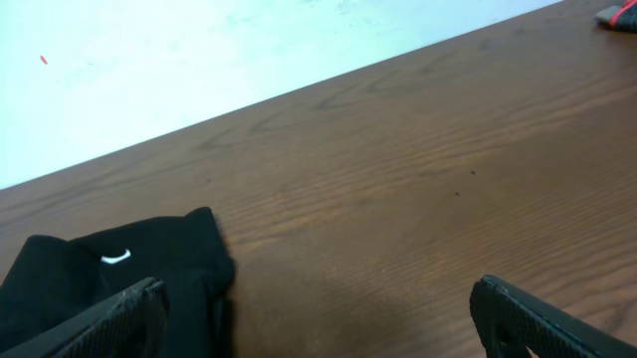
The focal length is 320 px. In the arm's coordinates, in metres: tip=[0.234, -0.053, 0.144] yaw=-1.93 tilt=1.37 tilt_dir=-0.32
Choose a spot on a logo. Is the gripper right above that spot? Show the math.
Logo: pixel (116, 259)
Where the gripper would land: below the image
Error right in the image ~ -0.220 m
Error up in the image ~ 0.140 m
Image right, in the arm's axes = (cos(yaw), sin(yaw)) = (cos(-1.93), sin(-1.93)) = (-0.352, -0.936)
Image up, in the arm's axes = (-sin(yaw), cos(yaw)) = (0.936, -0.352)
Move = error right * image right + error up * image up = -0.220 * (-0.352, -0.936) + 0.140 * (0.936, -0.352) = (0.208, 0.157) m
New position = tip + move = (0.234, -0.053) + (0.208, 0.157) = (0.442, 0.104) m
Length of the move = sqrt(0.208**2 + 0.157**2) = 0.261 m
Lined up (within 0.02 m)? 0.261 >= 0.02, so no
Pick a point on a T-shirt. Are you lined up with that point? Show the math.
T-shirt: pixel (108, 277)
Where the gripper would land: below the image
Error right in the image ~ -0.214 m
Error up in the image ~ 0.116 m
Image right, in the arm's axes = (cos(yaw), sin(yaw)) = (cos(-1.93), sin(-1.93)) = (-0.352, -0.936)
Image up, in the arm's axes = (-sin(yaw), cos(yaw)) = (0.936, -0.352)
Move = error right * image right + error up * image up = -0.214 * (-0.352, -0.936) + 0.116 * (0.936, -0.352) = (0.184, 0.159) m
New position = tip + move = (0.234, -0.053) + (0.184, 0.159) = (0.418, 0.106) m
Length of the move = sqrt(0.184**2 + 0.159**2) = 0.243 m
Lined up (within 0.02 m)? 0.243 >= 0.02, so no
